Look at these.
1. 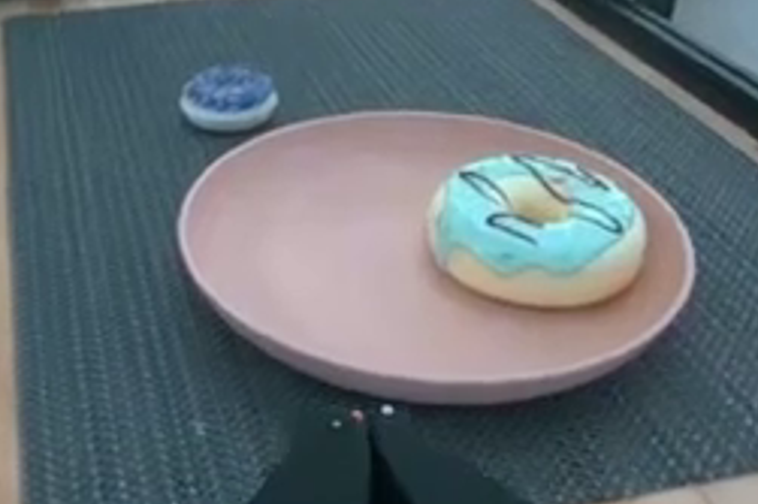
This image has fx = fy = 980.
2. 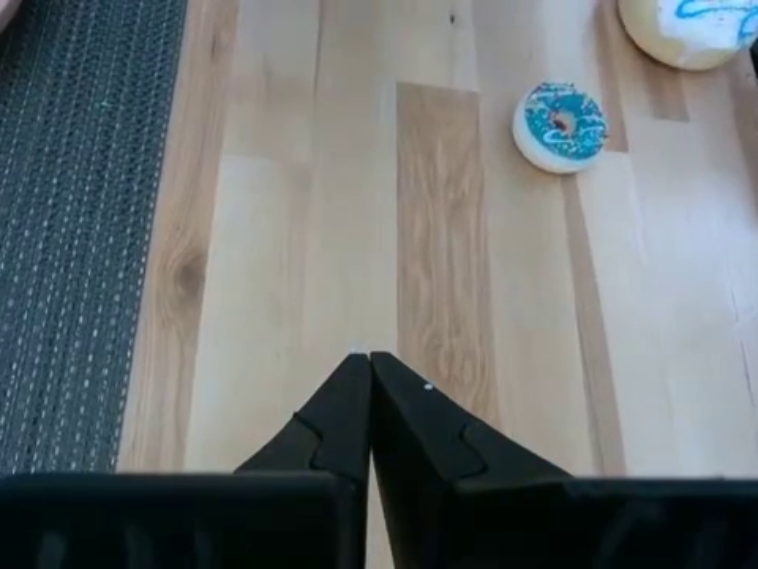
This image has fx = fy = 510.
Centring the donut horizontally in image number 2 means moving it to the left.
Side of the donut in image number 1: right.
